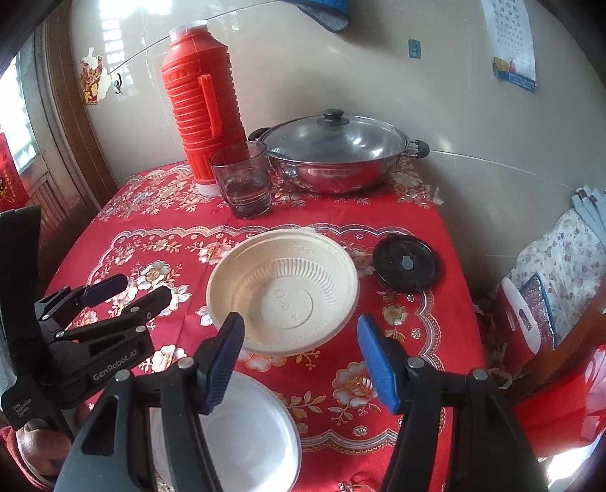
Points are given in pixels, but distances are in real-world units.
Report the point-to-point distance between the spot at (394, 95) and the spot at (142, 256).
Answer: Between the spot at (394, 95) and the spot at (142, 256), the distance is 24.0 inches.
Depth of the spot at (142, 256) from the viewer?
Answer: The spot at (142, 256) lies at roughly 13.0 inches from the camera.
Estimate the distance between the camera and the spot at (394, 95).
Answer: The estimated depth of the spot at (394, 95) from the camera is 16.0 inches.
